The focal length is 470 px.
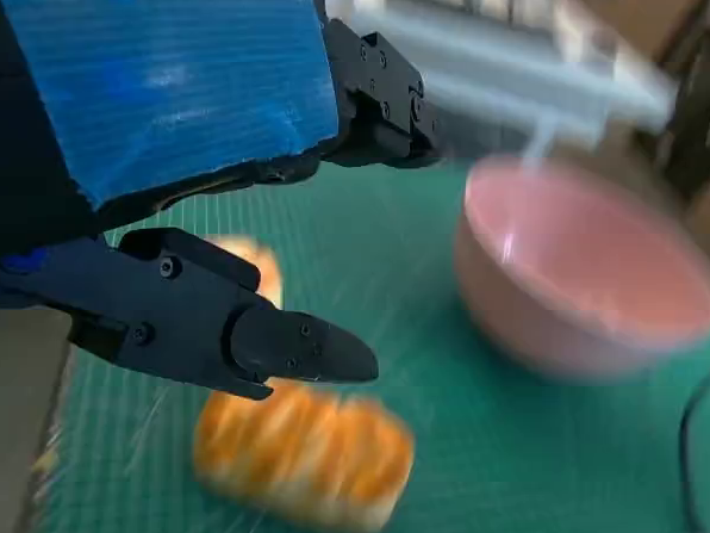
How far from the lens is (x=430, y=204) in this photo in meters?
0.517

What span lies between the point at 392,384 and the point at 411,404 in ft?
0.061

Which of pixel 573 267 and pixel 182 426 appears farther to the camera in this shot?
pixel 573 267

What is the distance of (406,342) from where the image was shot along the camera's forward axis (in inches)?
13.83

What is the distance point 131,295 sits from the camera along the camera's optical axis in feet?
0.255

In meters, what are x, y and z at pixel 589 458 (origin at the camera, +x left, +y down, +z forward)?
(-0.161, 0.132, 0.318)

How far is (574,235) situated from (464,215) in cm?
14.5

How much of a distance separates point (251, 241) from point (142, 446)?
0.189 metres

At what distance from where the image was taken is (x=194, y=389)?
27.2 centimetres

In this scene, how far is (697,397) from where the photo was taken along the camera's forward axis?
1.310 ft

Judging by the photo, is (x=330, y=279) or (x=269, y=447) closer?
(x=269, y=447)

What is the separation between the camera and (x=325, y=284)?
374mm

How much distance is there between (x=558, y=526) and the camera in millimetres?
274

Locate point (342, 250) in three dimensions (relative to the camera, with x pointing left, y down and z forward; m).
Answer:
(0.011, -0.014, 0.412)

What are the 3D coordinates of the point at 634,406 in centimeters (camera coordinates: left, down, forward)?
(-22.3, 11.1, 37.1)

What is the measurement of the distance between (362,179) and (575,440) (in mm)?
324

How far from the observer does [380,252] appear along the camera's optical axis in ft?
1.402

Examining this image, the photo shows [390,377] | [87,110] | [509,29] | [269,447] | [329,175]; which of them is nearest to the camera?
[87,110]

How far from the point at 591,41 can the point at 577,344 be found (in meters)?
1.111

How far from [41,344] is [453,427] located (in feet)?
0.844

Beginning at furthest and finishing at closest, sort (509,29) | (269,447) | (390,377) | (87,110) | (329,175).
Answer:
(509,29)
(329,175)
(390,377)
(269,447)
(87,110)

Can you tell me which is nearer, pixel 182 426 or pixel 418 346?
pixel 182 426

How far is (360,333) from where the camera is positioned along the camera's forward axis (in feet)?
1.131
